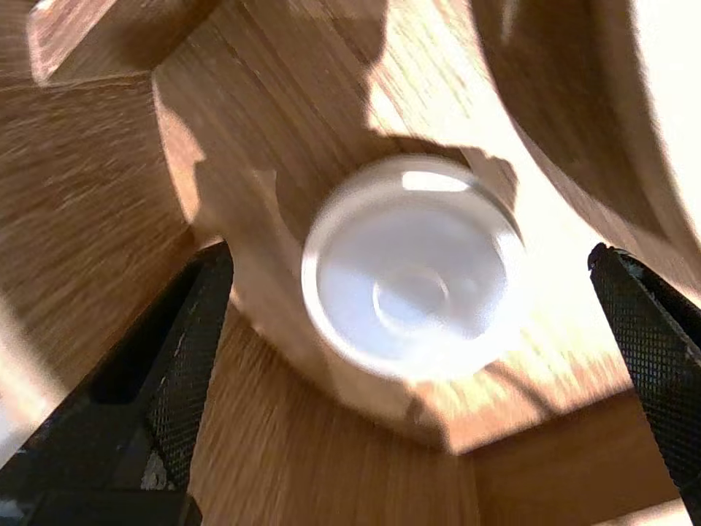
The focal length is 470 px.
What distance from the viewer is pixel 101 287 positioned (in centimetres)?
16.5

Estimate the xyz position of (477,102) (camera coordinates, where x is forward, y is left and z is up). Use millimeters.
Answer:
(183, -49, 62)

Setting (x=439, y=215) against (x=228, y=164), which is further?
(x=228, y=164)

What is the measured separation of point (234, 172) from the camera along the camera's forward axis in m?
0.210

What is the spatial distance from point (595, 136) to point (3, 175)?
0.653ft

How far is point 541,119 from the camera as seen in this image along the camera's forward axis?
0.597 feet

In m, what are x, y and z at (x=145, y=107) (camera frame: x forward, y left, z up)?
(0.194, 0.084, 0.064)

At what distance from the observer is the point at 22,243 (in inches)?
5.34

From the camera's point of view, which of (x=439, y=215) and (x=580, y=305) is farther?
(x=580, y=305)

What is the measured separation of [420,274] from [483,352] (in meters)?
0.038

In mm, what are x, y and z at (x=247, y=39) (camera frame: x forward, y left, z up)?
(185, 40, 88)

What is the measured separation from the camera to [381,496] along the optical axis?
0.235m

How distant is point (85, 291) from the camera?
157 mm

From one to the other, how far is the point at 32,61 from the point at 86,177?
39mm

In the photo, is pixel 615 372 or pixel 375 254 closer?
pixel 375 254

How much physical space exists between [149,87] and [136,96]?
11 millimetres

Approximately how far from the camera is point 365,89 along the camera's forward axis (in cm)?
18.7

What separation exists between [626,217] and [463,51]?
9.7 cm

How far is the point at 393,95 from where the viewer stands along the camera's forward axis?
0.610 ft

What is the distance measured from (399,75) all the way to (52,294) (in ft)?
0.468

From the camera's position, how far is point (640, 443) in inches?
8.29
